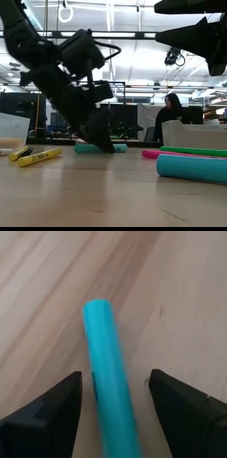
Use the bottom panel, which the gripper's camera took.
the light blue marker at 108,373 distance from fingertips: 4 centimeters
